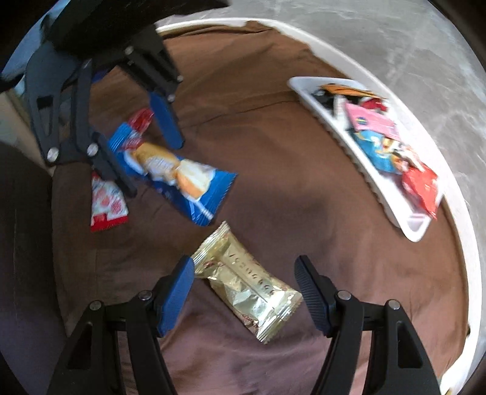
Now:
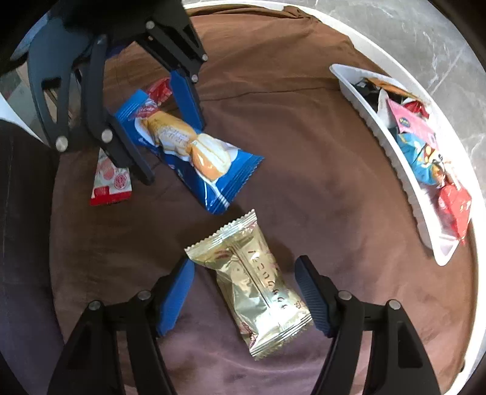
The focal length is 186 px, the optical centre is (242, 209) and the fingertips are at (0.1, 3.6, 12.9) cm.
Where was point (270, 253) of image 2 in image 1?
[248, 253]
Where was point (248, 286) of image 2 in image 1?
[238, 283]
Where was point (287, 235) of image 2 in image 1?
[263, 235]
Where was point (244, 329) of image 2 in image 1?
[245, 320]
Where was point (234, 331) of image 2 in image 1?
[234, 322]
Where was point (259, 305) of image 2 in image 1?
[251, 296]
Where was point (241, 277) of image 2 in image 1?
[229, 278]
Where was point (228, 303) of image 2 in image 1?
[225, 301]
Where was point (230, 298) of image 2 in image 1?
[225, 297]
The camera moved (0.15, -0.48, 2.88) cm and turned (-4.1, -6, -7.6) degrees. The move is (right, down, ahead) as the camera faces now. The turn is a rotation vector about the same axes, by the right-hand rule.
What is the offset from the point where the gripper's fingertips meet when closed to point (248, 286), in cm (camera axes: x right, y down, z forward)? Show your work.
In image 1: (238, 283)
Lens distortion: too large to triangulate
Depth by eye ~ 11.6 cm
Right of the camera ~ 0.4 cm
Down from the camera ~ 5.1 cm
Offset = (right, down, depth) - fingertips = (0.4, 5.1, 11.6) - (0.1, 3.6, 12.9) = (0.3, 1.5, -1.3) cm
Would closing now pinch that exact spot? maybe
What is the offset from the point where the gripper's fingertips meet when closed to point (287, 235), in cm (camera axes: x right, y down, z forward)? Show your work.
In image 1: (263, 235)
Lens distortion: small
Corrected for the turn = (263, 235) rotated by (4.1, 6, 7.6) degrees = (280, 226)
Shift in y = 226 - 235 = -9 px, too small to triangulate
Depth by eye ~ 14.4 cm
Right of the camera = (x - centre x) * depth / focal length = (287 - 242) * 14.4 / 186 = 3.5 cm
Down from the camera = (y - centre y) * depth / focal length = (235 - 209) * 14.4 / 186 = 2.0 cm
Offset = (right, down, depth) - fingertips = (3.5, 2.0, 14.4) - (0.1, 3.6, 12.9) = (3.4, -1.6, 1.5) cm
Would closing now pinch that exact spot? no
